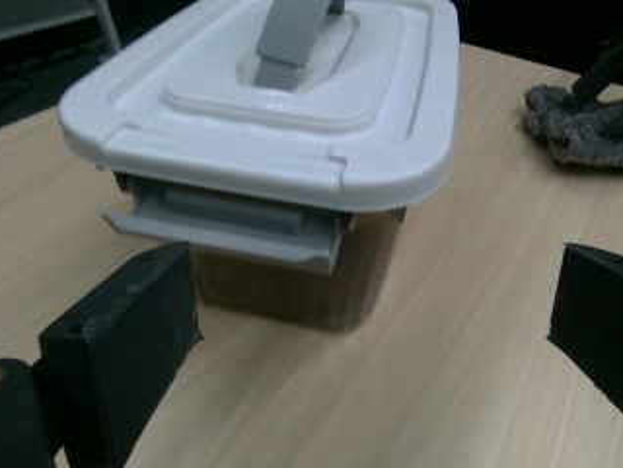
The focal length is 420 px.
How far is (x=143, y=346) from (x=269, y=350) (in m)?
0.182

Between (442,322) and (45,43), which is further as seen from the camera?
(45,43)

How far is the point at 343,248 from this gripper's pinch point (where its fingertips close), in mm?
84

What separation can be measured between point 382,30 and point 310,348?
197mm

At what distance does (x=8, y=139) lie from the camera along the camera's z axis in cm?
40.9

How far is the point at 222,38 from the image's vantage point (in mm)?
247

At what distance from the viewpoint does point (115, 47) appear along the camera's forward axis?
200.4cm

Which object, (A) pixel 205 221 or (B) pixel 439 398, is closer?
(A) pixel 205 221

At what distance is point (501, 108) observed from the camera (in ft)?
1.492

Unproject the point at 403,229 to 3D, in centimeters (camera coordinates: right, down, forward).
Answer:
(7.1, -0.4, 32.1)

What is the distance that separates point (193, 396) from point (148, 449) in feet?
0.102

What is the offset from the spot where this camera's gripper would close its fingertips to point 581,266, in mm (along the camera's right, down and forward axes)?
(40, -1, -29)

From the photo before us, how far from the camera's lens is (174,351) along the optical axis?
8.6 centimetres

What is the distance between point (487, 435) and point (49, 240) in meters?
0.313

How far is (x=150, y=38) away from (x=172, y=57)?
2.0 centimetres

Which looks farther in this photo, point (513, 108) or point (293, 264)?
point (513, 108)

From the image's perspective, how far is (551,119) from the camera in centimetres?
36.4

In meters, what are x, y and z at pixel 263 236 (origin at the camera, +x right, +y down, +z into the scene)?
(-0.018, 0.001, 0.164)

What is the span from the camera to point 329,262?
0.154 metres

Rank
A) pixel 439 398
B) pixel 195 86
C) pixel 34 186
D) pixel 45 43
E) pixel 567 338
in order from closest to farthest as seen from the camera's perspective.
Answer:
pixel 567 338 < pixel 195 86 < pixel 439 398 < pixel 34 186 < pixel 45 43

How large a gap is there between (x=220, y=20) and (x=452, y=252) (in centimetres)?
22.0

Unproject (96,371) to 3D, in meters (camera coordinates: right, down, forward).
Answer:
(-0.031, 0.020, 0.062)

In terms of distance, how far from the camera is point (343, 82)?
0.203 metres

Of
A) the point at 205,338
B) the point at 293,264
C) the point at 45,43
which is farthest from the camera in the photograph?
the point at 45,43

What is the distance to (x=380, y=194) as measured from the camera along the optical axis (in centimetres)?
14.9

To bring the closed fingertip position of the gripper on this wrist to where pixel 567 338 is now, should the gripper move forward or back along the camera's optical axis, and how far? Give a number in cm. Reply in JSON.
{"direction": "back", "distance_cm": 2.4}

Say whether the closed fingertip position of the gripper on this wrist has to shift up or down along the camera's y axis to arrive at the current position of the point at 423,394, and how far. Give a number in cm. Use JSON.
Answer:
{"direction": "down", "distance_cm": 8.1}
